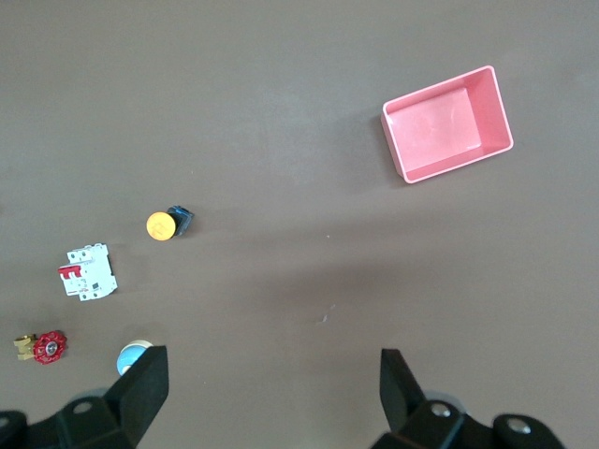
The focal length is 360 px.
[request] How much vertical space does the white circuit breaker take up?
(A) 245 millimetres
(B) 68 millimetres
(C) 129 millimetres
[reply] B
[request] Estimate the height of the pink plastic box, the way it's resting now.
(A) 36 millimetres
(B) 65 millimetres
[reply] B
